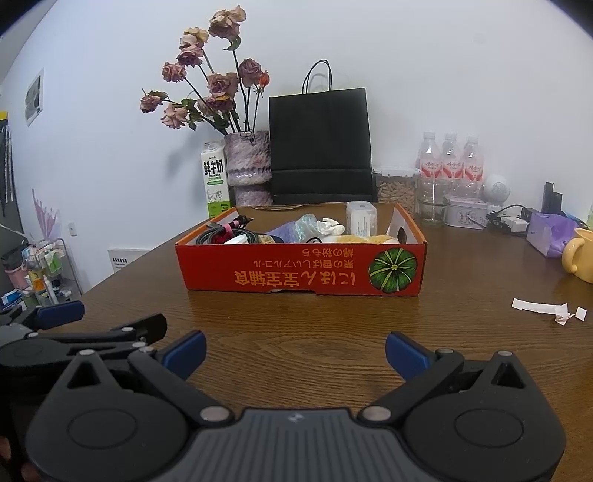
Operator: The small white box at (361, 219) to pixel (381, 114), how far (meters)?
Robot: Looks like 0.430 m.
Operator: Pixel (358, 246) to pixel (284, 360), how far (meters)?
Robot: Looks like 0.151 m.
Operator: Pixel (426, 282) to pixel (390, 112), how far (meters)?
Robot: Looks like 0.522 m.
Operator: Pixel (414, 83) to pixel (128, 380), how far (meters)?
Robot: Looks like 0.816 m.
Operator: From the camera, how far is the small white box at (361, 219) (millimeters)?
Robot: The small white box at (361, 219) sits about 409 mm away.
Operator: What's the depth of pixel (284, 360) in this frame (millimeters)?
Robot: Approximately 248 mm.
